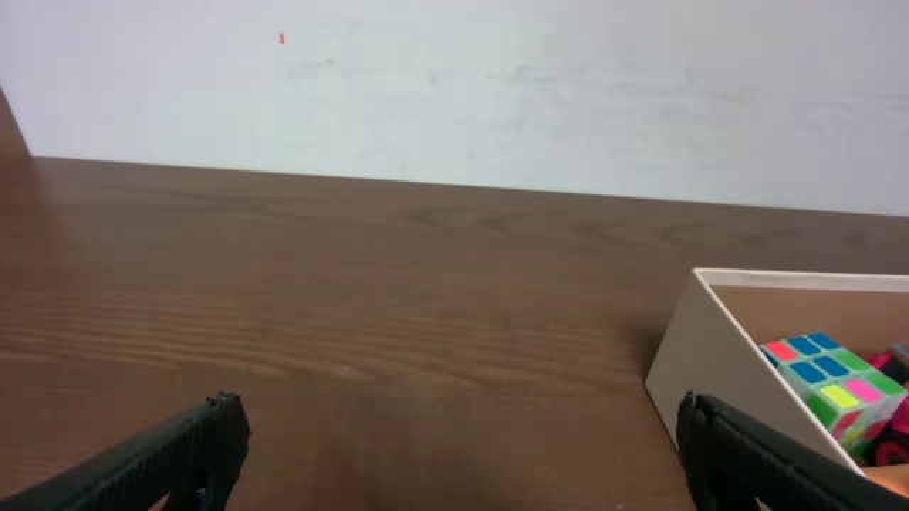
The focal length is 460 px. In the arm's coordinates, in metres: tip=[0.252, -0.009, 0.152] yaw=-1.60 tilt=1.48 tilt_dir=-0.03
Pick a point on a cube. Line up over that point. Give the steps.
Cube: at (837, 386)
Spot straight below the gripper: below the picture
Error right in the picture ~ 0.226 m
Error up in the picture ~ 0.121 m
Picture right, in the arm's axes = (cos(yaw), sin(yaw)) = (cos(-1.60), sin(-1.60)) = (-0.029, -1.000)
Picture up, in the arm's axes = (-sin(yaw), cos(yaw)) = (1.000, -0.029)
Move = error right * picture right + error up * picture up = 0.226 * (-0.029, -1.000) + 0.121 * (1.000, -0.029) = (0.114, -0.230) m
New position = tip + move = (0.252, -0.009) + (0.114, -0.230) = (0.366, -0.239) m
Length of the move = sqrt(0.114**2 + (-0.230)**2) = 0.257 m
Lined up to begin with (within 0.02 m)? 0.257 >= 0.02, so no
